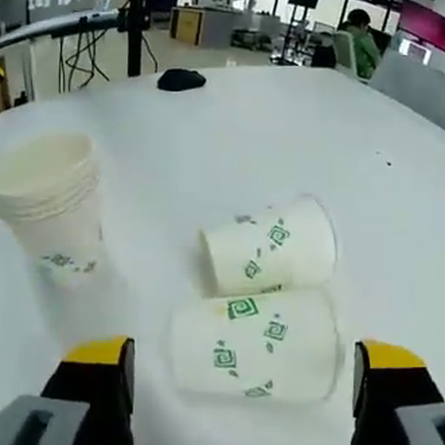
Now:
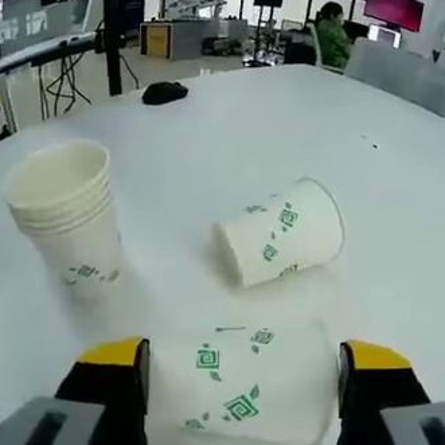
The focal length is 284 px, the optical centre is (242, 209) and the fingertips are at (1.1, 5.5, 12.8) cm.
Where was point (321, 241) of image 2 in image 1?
[311, 264]
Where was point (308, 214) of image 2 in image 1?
[300, 234]
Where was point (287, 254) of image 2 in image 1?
[271, 273]
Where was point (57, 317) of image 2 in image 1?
[30, 302]
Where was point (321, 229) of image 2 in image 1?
[312, 251]
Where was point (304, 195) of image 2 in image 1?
[300, 213]
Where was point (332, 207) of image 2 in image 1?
[328, 230]
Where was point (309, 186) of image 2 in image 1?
[308, 203]
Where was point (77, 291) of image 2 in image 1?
[53, 278]
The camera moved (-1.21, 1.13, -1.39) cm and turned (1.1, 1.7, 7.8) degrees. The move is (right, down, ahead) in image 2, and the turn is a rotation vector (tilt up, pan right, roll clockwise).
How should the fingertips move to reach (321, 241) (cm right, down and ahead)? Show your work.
In image 1: (311, 264)
Lens distortion: small
Without the rotation = (311, 264) rotated by (-1.1, -1.7, -7.8) degrees = (310, 260)
Parallax in y = 260 − 241 = 19 px
Pixels from centre = 260 − 209 = 51 px
Depth = (focal length × move down − pixels from centre × move ahead) / parallax = (284 × 1.13 − 51 × (-1.39)) / 19 = (320.92 − (-70.89)) / 19 = 391.81 / 19 = 20.6 cm
Right of the camera ≈ 5.9 cm
Down from the camera ≈ 2.4 cm
Offset = (right, down, depth) − fingertips = (5.9, 2.4, 20.6) − (1.1, 5.5, 12.8) = (4.8, -3.1, 7.8) cm
Would closing now pinch that exact spot? no
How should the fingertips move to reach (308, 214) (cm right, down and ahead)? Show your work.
In image 1: (300, 234)
Lens distortion: small
Without the rotation = (300, 234) rotated by (-1.1, -1.7, -7.8) degrees = (295, 232)
Parallax in y = 232 − 214 = 18 px
Pixels from centre = 232 − 209 = 23 px
Depth = (focal length × move down − pixels from centre × move ahead) / parallax = (284 × 1.13 − 23 × (-1.39)) / 18 = (320.92 − (-31.97)) / 18 = 352.89 / 18 = 19.6 cm
Right of the camera = (x − centre x) × depth / focal length = (308 − 242) × 19.6 / 284 = 4.6 cm
Down from the camera = (y − centre y) × depth / focal length = (214 − 209) × 19.6 / 284 = 0.3 cm
Offset = (right, down, depth) − fingertips = (4.6, 0.3, 19.6) − (1.1, 5.5, 12.8) = (3.5, -5.2, 6.8) cm
Would closing now pinch that exact spot? no
